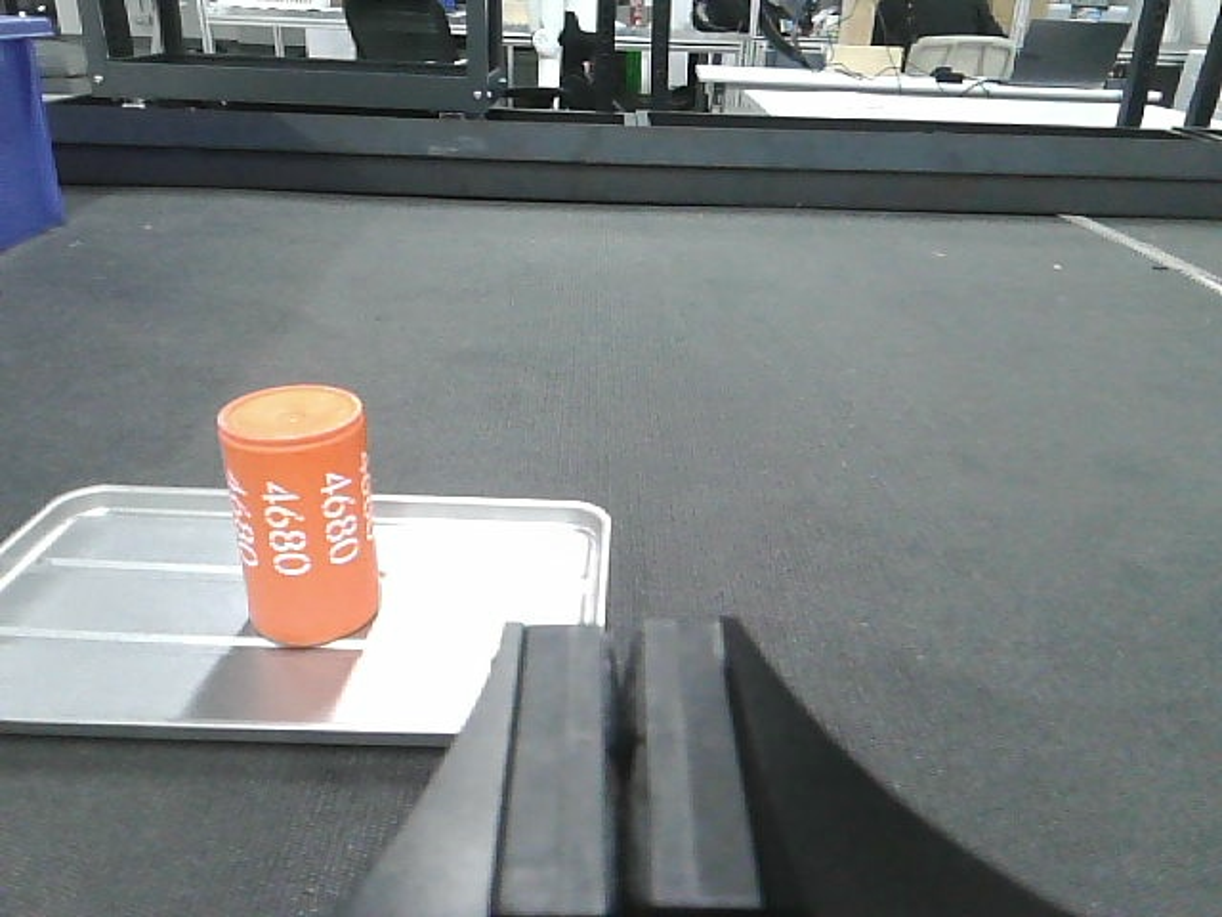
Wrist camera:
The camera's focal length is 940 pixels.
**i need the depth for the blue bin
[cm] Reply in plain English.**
Seen from the camera, the blue bin lies at a depth of 81 centimetres.

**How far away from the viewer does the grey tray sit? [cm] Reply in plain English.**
The camera is separated from the grey tray by 34 centimetres.

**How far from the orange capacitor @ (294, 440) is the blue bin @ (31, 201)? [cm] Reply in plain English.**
The blue bin @ (31, 201) and the orange capacitor @ (294, 440) are 66 centimetres apart.

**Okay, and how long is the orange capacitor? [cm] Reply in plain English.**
The span of the orange capacitor along its longest direction is 9 centimetres.

